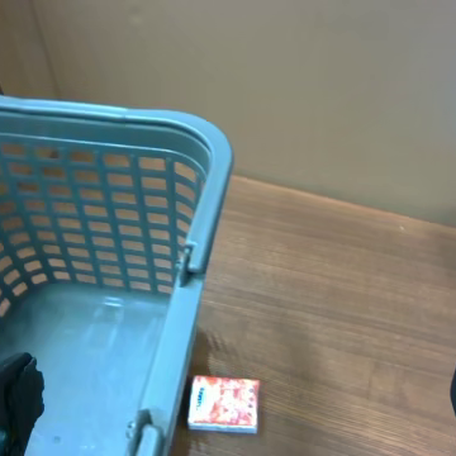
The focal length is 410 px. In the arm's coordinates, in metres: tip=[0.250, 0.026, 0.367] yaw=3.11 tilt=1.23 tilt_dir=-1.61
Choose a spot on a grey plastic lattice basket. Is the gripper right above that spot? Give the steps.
Grey plastic lattice basket: pixel (32, 210)
Where the gripper would land: below the picture
Offset right in the picture ≈ -0.228 m
Offset up in the picture ≈ 0.283 m
Picture right, in the arm's axes = (cos(yaw), sin(yaw)) = (cos(3.11), sin(3.11)) = (-1.000, 0.032)
Picture up, in the arm's axes = (-sin(yaw), cos(yaw)) = (-0.032, -1.000)
Move = offset right × picture right + offset up × picture up = -0.228 × (-1.000, 0.032) + 0.283 × (-0.032, -1.000) = (0.219, -0.290) m
Goal = tip + move = (0.250, 0.026) + (0.219, -0.290) = (0.469, -0.264) m
Distance to move = √(0.219² + (-0.290)²) = 0.363 m
Lined up (within 0.02 m)? 0.363 ≥ 0.02, so no
